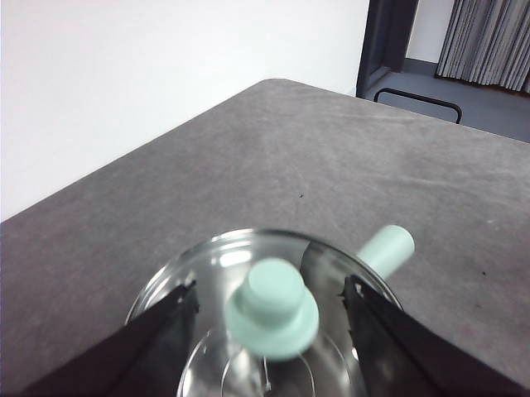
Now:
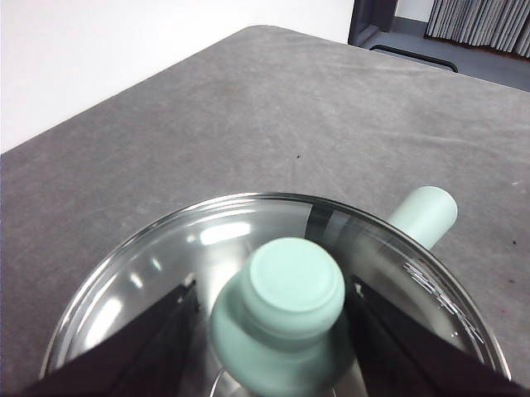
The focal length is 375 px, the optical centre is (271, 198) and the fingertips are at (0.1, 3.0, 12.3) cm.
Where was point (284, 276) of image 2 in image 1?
[268, 281]
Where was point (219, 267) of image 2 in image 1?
[233, 282]
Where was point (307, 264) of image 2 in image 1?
[283, 275]
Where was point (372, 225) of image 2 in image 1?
[342, 256]
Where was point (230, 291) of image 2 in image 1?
[236, 294]
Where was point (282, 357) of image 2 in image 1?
[268, 329]
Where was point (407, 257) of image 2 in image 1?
[366, 280]
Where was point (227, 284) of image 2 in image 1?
[235, 290]
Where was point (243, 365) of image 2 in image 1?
[244, 335]
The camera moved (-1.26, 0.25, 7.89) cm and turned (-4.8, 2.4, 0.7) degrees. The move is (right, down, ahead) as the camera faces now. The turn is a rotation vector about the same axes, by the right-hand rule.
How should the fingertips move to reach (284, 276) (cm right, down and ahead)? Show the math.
Match in image 1: (268, 281)
Lens distortion: small
Without the rotation = (268, 281) rotated by (4.8, -2.4, -0.7) degrees = (253, 249)
Disparity in x = 253 - 284 = -31 px
Pixels from centre = 253 - 271 = -18 px
Depth = (focal length * move right - pixels from centre * move ahead) / disparity = (375 * (-1.26) - (-18) * 7.89) / (-31) = (-472.5 - (-142.02)) / (-31) = -330.48 / (-31) = 10.7 cm
Right of the camera = (x - centre x) * depth / focal length = (284 - 271) * 10.7 / 375 = 0.4 cm
Down from the camera = (y - centre y) * depth / focal length = (276 - 198) * 10.7 / 375 = 2.2 cm
From the fingertips = (right, down, depth) - fingertips = (0.4, 2.2, 10.7) - (0.1, 3.0, 12.3) = (0.3, -0.8, -1.6) cm
Is that point where the fingertips would close? maybe
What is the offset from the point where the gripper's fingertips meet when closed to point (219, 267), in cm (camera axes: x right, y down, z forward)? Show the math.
Match in image 1: (233, 282)
Lens distortion: small
Without the rotation = (233, 282) rotated by (4.8, -2.4, -0.7) degrees = (219, 250)
Disparity in y = 250 - 267 = -17 px
Pixels from centre = 250 - 198 = 52 px
Depth = (focal length * move down - pixels from centre * move ahead) / disparity = (375 * 0.25 - 52 * 7.89) / (-17) = (93.75 - 410.28) / (-17) = -316.53 / (-17) = 18.6 cm
Right of the camera = (x - centre x) * depth / focal length = (219 - 271) * 18.6 / 375 = -2.6 cm
Down from the camera = (y - centre y) * depth / focal length = (267 - 198) * 18.6 / 375 = 3.4 cm
From the fingertips = (right, down, depth) - fingertips = (-2.6, 3.4, 18.6) - (0.1, 3.0, 12.3) = (-2.7, 0.4, 6.3) cm
Is that point where the fingertips would close? no
